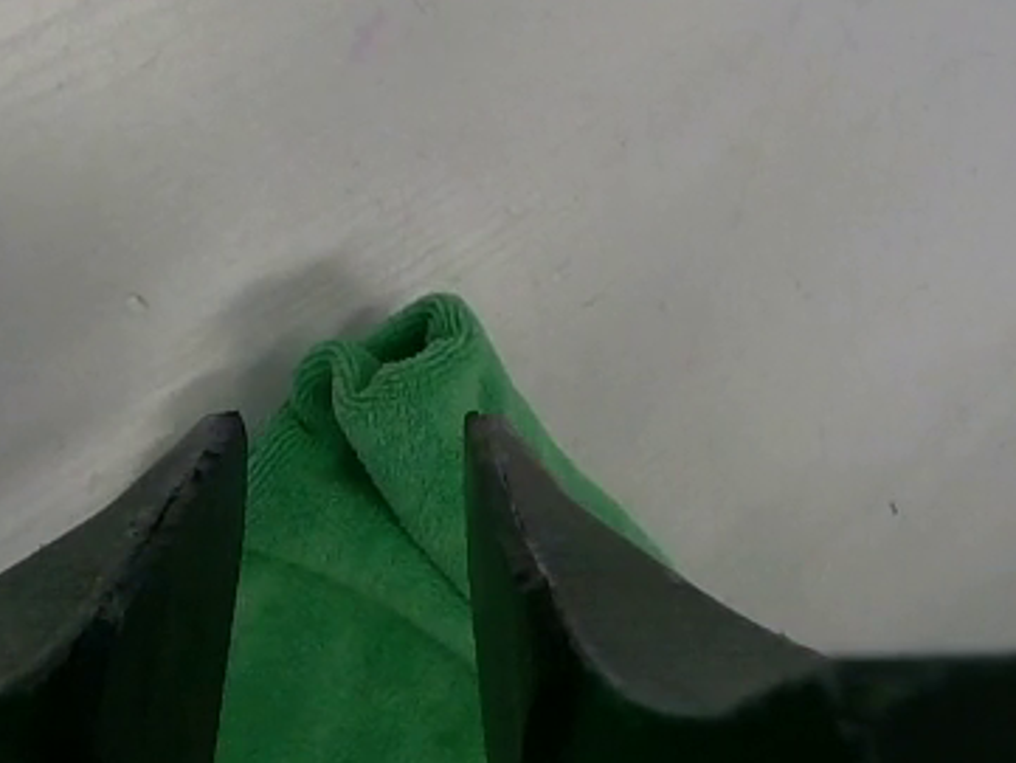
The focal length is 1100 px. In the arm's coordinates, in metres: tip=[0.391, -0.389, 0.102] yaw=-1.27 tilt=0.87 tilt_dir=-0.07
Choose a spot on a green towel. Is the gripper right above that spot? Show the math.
Green towel: at (353, 761)
Going straight down, the gripper lands at: (207, 341)
Gap right in the image ≈ 0.031 m
Gap up in the image ≈ -0.096 m
Image right, in the arm's axes = (cos(yaw), sin(yaw)) = (cos(-1.27), sin(-1.27)) = (0.296, -0.955)
Image up, in the arm's axes = (-sin(yaw), cos(yaw)) = (0.955, 0.296)
Move = gap right * image right + gap up * image up = 0.031 * (0.296, -0.955) + (-0.096) * (0.955, 0.296) = (-0.083, -0.058) m
Target = tip + move = (0.391, -0.389) + (-0.083, -0.058) = (0.308, -0.447) m
Distance to move = sqrt((-0.083)^2 + (-0.058)^2) = 0.101 m
Lined up (within 0.02 m)? 0.101 >= 0.02, so no
